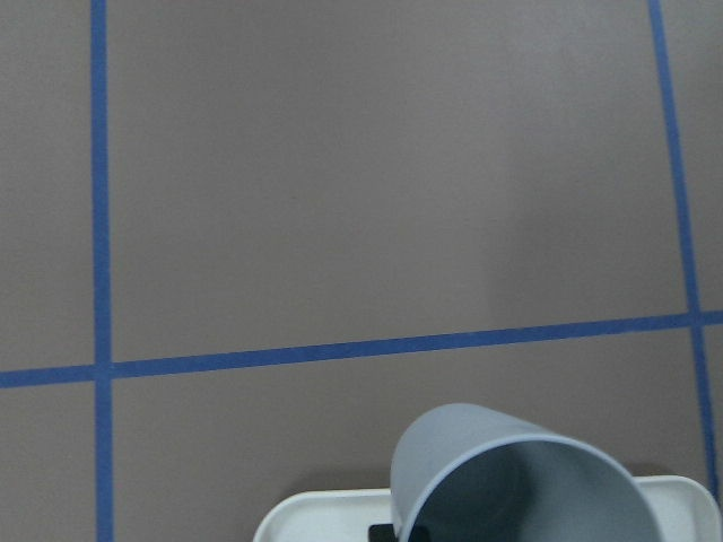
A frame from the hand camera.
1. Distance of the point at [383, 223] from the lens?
Around 35.4 centimeters
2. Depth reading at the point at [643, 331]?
Around 36.8 centimeters
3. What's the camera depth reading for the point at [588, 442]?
Around 35.5 centimeters
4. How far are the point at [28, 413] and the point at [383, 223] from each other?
Around 24.9 centimeters
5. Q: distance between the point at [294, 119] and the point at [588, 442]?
Around 29.5 centimeters
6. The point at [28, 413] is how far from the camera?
Around 31.5 centimeters
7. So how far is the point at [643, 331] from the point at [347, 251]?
Around 21.5 centimeters
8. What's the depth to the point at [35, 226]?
Around 32.7 centimeters
